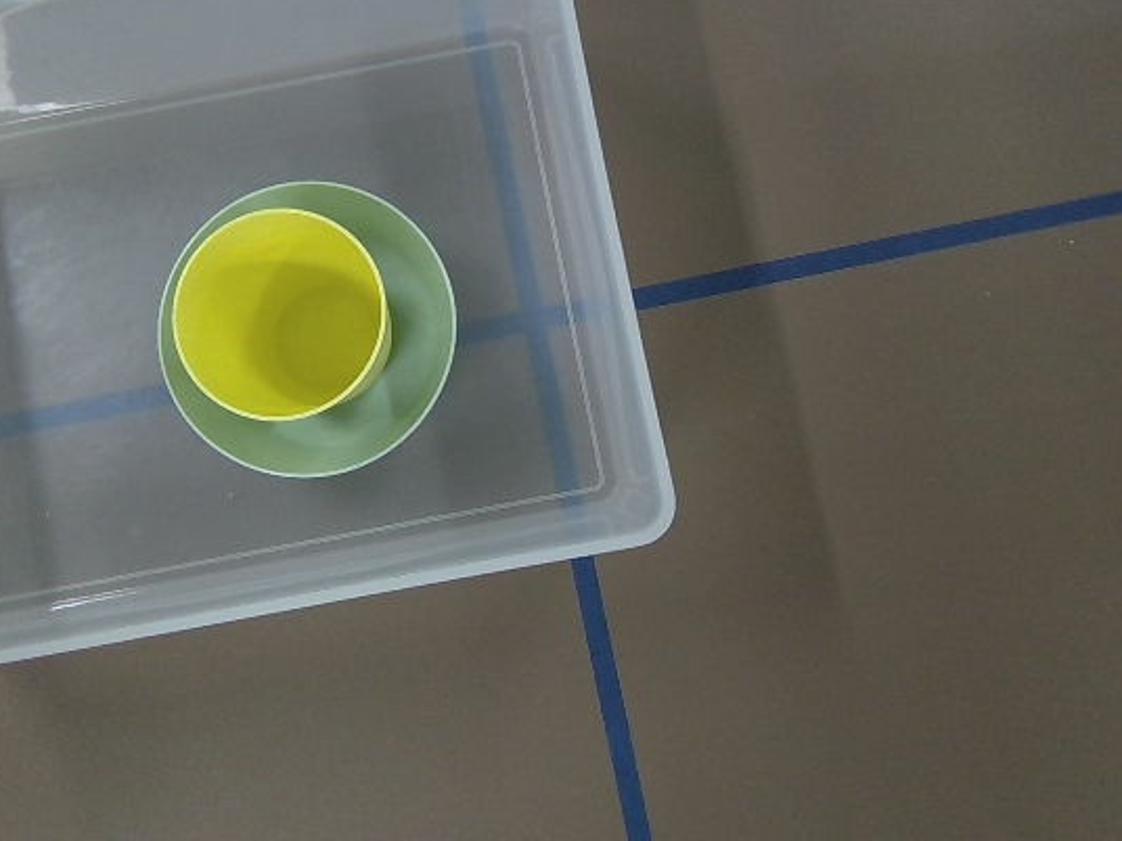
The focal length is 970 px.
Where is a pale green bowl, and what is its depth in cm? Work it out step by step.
Location: (350, 434)
Endpoints: (307, 183), (307, 475)
Size in the image = 475 - 183 = 292 px
Real size ≈ 11.8 cm
Depth = focal length × real size / size in the image = 970 × 11.8 / 292 = 39.2 cm
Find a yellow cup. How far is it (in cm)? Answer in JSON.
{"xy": [281, 316], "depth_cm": 42.3}
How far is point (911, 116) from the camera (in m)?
0.437
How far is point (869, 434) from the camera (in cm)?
42.1
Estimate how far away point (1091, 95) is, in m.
0.437
